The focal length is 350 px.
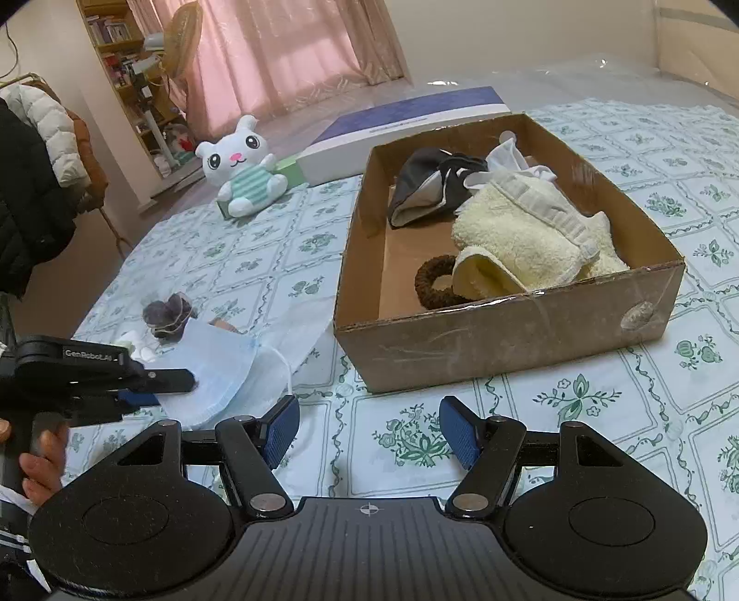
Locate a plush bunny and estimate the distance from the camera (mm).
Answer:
(245, 171), 524 mm

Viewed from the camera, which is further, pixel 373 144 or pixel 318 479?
pixel 373 144

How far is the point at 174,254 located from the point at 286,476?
53.1 cm

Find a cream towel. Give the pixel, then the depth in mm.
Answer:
(522, 231), 206 mm

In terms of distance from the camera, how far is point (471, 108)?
1.476ft

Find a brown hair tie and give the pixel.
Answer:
[434, 282]

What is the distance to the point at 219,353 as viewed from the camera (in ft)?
0.864

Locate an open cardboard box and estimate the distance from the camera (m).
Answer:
(508, 333), 0.179 m

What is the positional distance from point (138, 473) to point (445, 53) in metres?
1.440

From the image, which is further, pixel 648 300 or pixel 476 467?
pixel 648 300

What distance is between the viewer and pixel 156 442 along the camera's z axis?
8.1 cm

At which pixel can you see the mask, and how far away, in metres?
(213,365), 0.258 metres

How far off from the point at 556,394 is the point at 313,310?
21.6 cm

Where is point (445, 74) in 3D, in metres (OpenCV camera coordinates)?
(0.293, -0.934, 1.059)

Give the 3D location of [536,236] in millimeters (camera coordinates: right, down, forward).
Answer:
(107, -53, 199)

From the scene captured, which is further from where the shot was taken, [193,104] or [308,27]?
[193,104]

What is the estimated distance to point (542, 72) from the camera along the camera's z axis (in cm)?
84.8

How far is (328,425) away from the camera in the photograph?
22.2 cm

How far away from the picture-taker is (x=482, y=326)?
178mm

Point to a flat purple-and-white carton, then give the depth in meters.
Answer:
[407, 125], 0.468 meters

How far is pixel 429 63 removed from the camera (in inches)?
40.68

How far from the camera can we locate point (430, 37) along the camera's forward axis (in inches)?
37.72

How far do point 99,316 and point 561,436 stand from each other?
2.291 feet
